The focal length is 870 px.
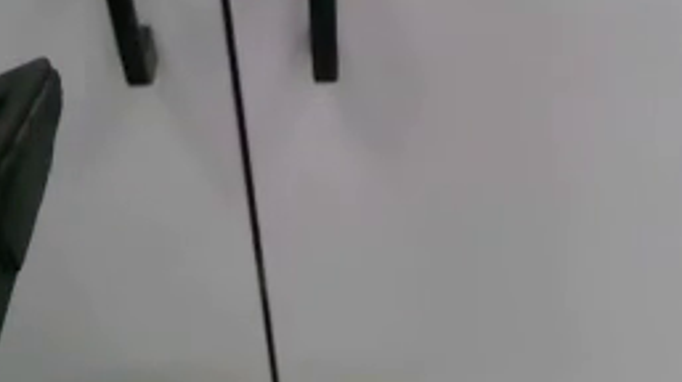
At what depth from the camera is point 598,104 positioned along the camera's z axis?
0.396 m

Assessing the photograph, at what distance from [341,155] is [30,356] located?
9.28 inches

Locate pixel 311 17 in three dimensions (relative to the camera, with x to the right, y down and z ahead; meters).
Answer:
(-0.012, -0.070, 0.342)

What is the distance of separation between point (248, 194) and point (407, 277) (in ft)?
0.324

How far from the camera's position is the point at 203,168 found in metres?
0.418

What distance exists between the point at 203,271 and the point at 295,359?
0.086m

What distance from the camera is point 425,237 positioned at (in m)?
0.449

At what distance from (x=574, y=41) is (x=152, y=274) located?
9.73 inches

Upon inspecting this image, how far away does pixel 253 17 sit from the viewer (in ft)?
1.183

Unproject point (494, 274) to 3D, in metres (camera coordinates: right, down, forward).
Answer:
(0.082, 0.044, 0.472)

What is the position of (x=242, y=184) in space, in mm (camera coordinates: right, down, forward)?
(-48, -4, 423)

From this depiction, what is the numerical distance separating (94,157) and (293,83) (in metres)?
0.105

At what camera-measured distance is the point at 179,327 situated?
49.6 cm

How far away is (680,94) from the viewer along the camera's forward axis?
0.394m

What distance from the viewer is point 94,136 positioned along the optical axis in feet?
1.329

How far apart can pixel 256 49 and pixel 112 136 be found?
0.086 m

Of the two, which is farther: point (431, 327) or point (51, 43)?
point (431, 327)

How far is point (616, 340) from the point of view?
0.517 m

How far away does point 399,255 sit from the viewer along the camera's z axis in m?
0.457
